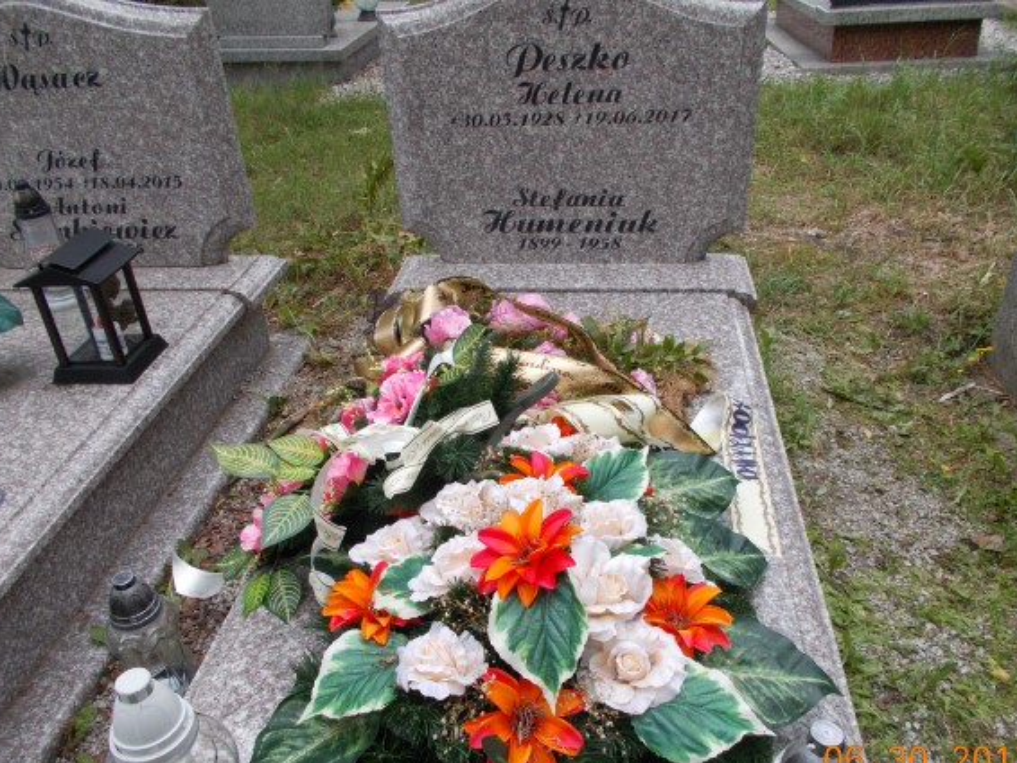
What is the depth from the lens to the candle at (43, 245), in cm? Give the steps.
Edges: (22, 181), (74, 351)
True size across the line of sight: about 48.6 cm
Size in the image = sqrt((74 - 22)^2 + (351 - 181)^2) = 178 px
Focal length: about 860 px
Depth = focal length * true size / size in the image = 860 * 48.6 / 178 = 234.8 cm
